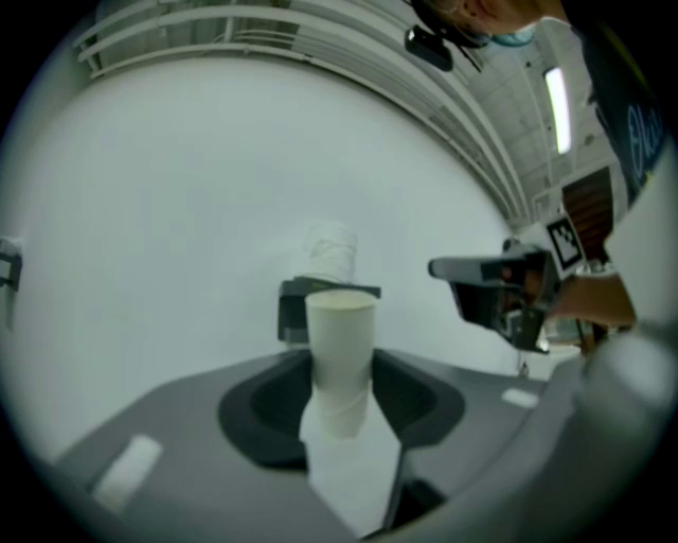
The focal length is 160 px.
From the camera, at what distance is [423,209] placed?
57.3cm

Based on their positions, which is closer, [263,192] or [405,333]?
[263,192]

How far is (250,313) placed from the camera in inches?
10.19

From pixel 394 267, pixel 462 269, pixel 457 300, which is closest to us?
pixel 462 269

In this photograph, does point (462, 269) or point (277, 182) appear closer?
point (462, 269)

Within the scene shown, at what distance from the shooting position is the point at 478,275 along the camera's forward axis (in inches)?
4.88

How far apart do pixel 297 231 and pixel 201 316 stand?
24.6 cm

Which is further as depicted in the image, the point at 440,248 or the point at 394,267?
the point at 440,248

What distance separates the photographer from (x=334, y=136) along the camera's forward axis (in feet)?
1.533

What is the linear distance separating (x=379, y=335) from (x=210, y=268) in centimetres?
38.3

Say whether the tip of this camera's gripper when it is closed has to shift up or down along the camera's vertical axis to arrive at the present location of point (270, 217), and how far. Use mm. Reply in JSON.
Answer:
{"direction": "up", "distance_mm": 166}

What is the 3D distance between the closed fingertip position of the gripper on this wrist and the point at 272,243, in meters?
0.265

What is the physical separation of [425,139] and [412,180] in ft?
2.518

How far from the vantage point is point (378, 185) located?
49.0 cm

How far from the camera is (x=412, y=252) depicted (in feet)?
1.563

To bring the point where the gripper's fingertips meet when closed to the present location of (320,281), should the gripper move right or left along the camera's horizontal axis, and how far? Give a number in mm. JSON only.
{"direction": "left", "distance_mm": 37}

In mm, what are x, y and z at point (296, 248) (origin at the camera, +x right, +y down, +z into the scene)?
(-92, -46, 322)

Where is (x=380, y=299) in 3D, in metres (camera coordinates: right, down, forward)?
(0.099, 0.070, 0.383)

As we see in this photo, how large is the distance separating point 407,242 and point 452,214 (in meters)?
0.477

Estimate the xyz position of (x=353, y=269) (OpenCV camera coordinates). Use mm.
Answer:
(22, -2, 272)

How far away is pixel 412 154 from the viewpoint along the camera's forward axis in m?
0.700

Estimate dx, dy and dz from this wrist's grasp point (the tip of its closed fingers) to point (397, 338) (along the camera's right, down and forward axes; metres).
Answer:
(0.139, 0.121, 0.269)

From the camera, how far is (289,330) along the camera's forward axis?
21.7cm

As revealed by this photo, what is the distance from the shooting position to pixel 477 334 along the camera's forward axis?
0.579m

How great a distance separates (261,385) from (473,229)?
1.166 meters

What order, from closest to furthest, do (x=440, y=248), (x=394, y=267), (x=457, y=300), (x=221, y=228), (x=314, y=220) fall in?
(x=457, y=300), (x=221, y=228), (x=314, y=220), (x=394, y=267), (x=440, y=248)

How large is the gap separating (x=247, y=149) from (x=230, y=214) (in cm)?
20.8
